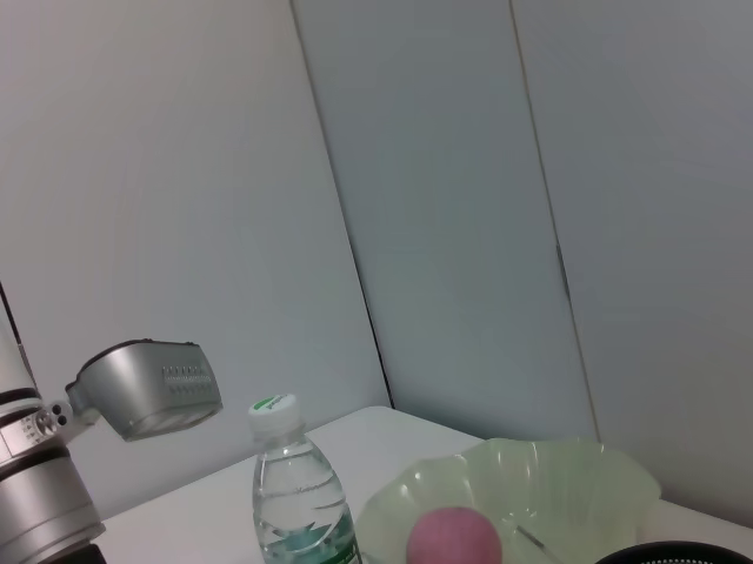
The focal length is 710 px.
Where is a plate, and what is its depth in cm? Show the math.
Location: (554, 482)
Opposite edges: (368, 501), (655, 501)
Size in the image = 655 - 368 = 287 px
True size: about 21.0 cm
Depth = focal length * true size / size in the image = 710 * 21.0 / 287 = 52.0 cm
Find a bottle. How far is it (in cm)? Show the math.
Location: (297, 499)
Opposite edges: (252, 493), (336, 475)
Size in the image = sqrt((336 - 252)^2 + (493 - 475)^2) = 86 px
True size: about 5.4 cm
Depth = focal length * true size / size in the image = 710 * 5.4 / 86 = 44.6 cm
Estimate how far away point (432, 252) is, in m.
0.78
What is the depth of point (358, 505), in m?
0.68
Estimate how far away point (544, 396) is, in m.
0.68
